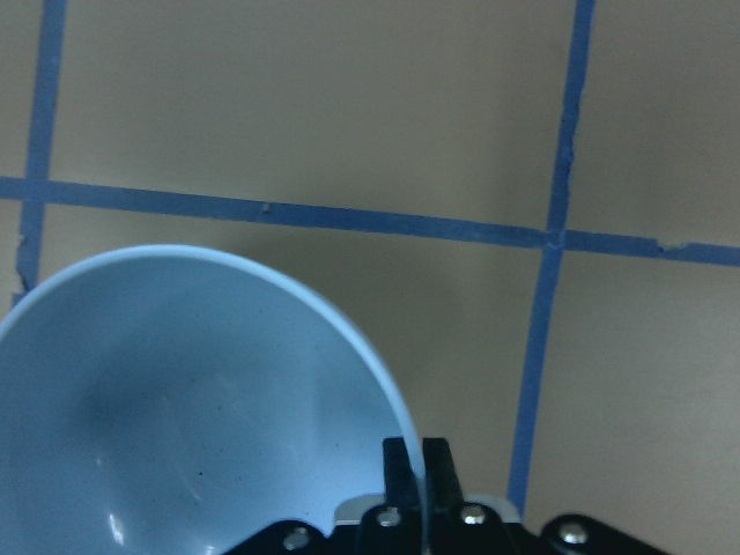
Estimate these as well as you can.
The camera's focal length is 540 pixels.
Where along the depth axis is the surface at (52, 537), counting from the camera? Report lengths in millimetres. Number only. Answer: 175
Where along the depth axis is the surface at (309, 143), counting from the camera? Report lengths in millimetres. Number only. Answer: 247
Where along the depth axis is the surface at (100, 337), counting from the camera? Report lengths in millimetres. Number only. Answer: 179
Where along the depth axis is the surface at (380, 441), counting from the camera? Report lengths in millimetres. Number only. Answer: 188
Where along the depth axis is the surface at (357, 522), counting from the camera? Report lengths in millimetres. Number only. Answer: 115
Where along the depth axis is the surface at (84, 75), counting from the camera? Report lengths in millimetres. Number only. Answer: 233
